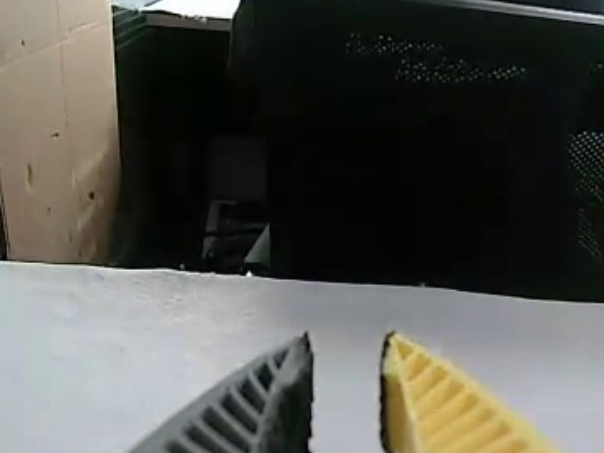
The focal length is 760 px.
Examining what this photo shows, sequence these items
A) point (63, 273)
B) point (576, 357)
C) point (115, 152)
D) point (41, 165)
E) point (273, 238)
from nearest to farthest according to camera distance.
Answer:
1. point (576, 357)
2. point (63, 273)
3. point (273, 238)
4. point (41, 165)
5. point (115, 152)

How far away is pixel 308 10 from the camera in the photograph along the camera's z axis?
19.28 inches

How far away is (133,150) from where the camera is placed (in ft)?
5.561

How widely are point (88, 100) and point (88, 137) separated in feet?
0.219

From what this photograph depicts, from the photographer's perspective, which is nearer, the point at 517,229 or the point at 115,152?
the point at 517,229

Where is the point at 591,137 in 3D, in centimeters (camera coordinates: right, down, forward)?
(19.9, -6.1, 50.4)

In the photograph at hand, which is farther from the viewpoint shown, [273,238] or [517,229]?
[273,238]

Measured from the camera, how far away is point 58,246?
1311 millimetres

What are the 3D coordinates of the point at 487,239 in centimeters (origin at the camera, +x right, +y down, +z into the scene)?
(14.4, 1.1, 58.0)

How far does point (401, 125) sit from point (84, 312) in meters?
0.240

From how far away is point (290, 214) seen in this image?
638mm

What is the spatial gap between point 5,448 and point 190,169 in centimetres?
180.8

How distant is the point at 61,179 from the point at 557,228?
95.2 cm

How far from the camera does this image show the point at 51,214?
127.4 centimetres

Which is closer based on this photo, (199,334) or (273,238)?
(199,334)

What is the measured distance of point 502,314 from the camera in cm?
47.6

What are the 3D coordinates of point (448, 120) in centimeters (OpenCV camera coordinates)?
(10.1, -7.3, 51.5)

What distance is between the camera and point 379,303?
485 millimetres

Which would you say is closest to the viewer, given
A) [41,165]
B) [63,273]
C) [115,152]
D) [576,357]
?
[576,357]

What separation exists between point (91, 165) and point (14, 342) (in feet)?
3.424

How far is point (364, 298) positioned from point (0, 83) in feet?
2.573

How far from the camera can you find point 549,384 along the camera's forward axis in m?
0.409

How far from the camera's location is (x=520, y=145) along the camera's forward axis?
0.517m
